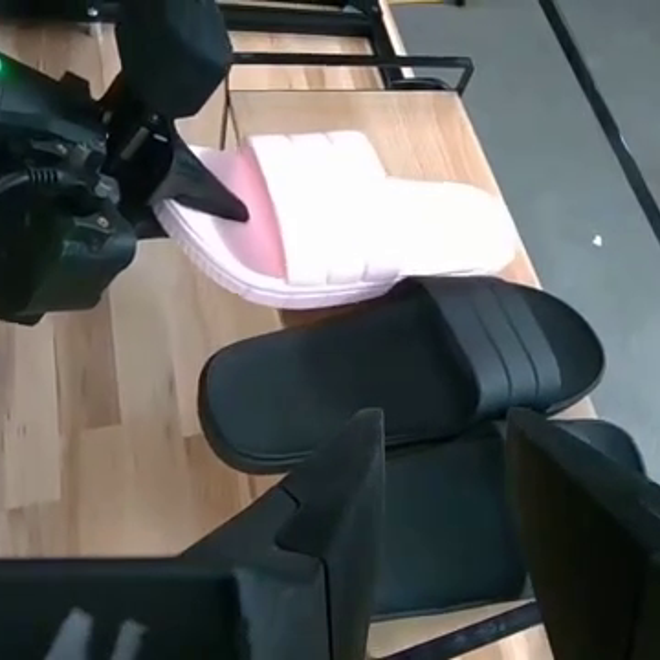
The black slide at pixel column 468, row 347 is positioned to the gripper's right.
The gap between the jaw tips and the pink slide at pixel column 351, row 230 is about twenty-five centimetres.
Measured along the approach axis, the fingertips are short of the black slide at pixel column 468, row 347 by twenty-four centimetres.
